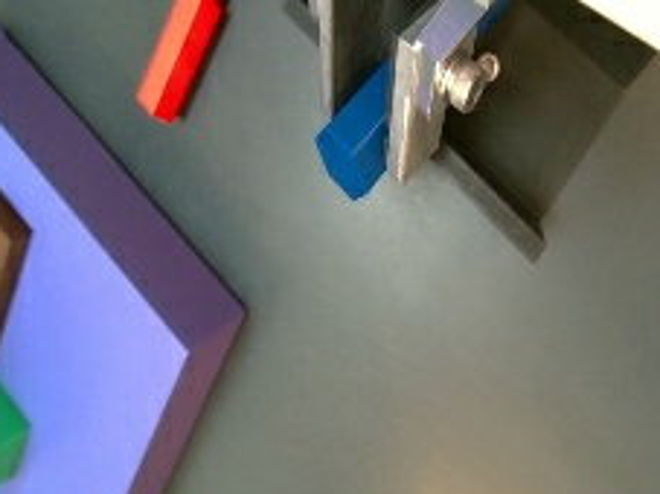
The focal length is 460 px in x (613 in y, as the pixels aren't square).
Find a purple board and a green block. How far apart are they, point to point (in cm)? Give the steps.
Purple board: pixel (114, 338), depth ≈ 22.0 cm
Green block: pixel (7, 431), depth ≈ 23.9 cm
Difference in the image plane ≈ 7.9 cm
Depth difference = 23.9 - 22.0 = 1.9 cm
Distance = sqrt(difference in the image plane^2 + depth difference^2) = sqrt(7.9^2 + 1.9^2) = 8.1 cm
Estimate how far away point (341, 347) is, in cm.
23.9
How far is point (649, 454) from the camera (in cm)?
19.5
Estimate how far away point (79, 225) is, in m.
0.220
